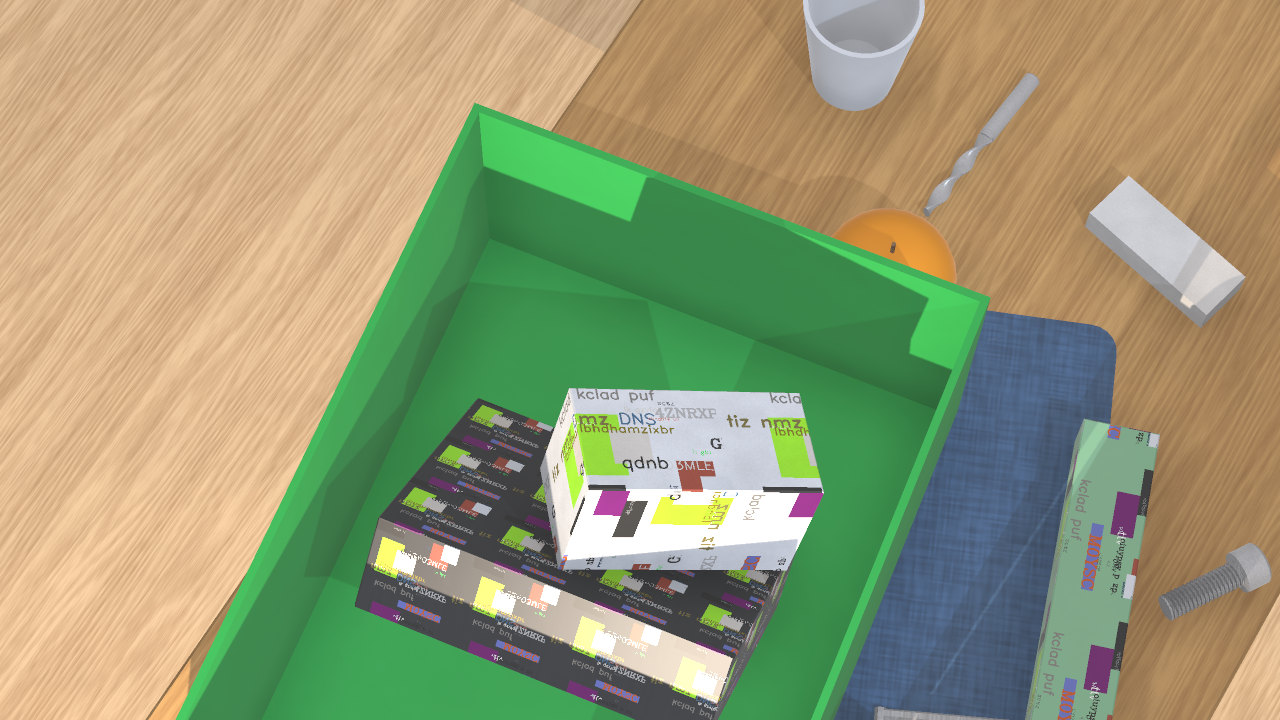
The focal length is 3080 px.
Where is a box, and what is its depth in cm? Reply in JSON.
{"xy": [539, 615], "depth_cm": 160.6}
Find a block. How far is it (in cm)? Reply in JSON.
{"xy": [1164, 251], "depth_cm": 182.0}
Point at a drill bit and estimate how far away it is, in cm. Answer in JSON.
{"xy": [984, 139], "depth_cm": 186.0}
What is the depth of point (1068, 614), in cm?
171.5
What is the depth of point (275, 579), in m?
1.63
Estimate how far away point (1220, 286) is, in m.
1.81
